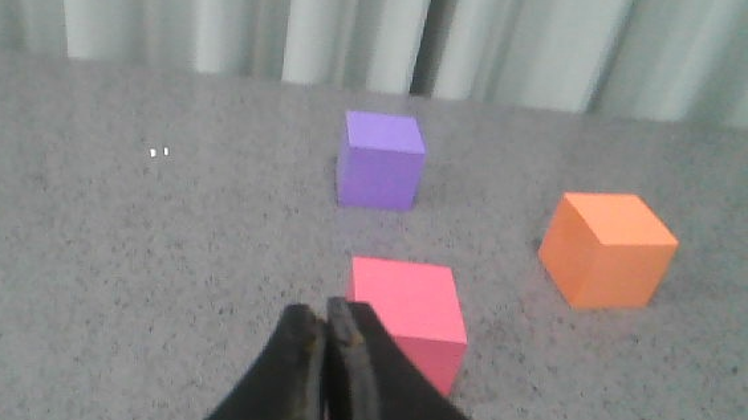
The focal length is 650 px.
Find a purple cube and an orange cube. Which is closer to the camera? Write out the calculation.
Purple cube: at (381, 155), depth ≈ 51.0 cm
Orange cube: at (608, 251), depth ≈ 43.7 cm
Depths: 43.7 < 51.0
Closer: orange cube
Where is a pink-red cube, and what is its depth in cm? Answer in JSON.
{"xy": [413, 297], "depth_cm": 36.4}
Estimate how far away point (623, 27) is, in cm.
74.2
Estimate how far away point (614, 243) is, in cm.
43.5
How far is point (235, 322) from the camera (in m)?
0.412
